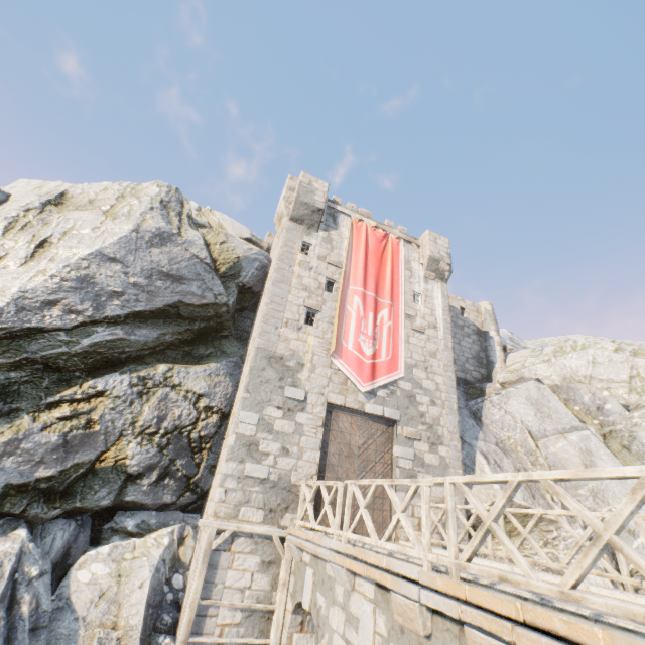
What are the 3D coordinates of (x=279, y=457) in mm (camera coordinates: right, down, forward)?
(-1365, 4289, 10281)

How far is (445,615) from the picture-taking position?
13.7 feet

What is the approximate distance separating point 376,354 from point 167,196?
454 inches

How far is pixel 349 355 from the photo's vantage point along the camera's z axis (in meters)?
12.7

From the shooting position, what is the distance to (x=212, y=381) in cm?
1187

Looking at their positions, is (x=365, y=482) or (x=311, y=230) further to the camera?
(x=311, y=230)

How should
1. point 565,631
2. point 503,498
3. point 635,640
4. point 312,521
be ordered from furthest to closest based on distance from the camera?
point 312,521
point 503,498
point 565,631
point 635,640

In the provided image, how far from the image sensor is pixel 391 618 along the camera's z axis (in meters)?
5.03

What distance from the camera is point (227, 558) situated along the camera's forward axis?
28.4 ft

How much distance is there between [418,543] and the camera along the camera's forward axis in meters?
4.74

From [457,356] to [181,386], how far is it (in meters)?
15.5

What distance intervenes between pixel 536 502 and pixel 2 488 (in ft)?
55.8

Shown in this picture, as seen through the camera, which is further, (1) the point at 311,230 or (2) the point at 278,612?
(1) the point at 311,230

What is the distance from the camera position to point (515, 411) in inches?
645

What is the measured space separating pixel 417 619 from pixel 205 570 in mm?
6239

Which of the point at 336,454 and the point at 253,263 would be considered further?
the point at 253,263

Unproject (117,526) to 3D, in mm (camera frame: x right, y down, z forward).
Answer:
(-5942, 5913, 9344)

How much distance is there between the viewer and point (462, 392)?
18.1m

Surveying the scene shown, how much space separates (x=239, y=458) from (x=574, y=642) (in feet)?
28.1

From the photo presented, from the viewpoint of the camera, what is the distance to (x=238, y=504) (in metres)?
9.30

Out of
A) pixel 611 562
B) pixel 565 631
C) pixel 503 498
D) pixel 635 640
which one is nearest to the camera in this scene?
pixel 635 640

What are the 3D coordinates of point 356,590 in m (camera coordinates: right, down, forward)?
(0.63, 5.02, 6.05)

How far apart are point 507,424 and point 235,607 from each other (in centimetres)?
1385
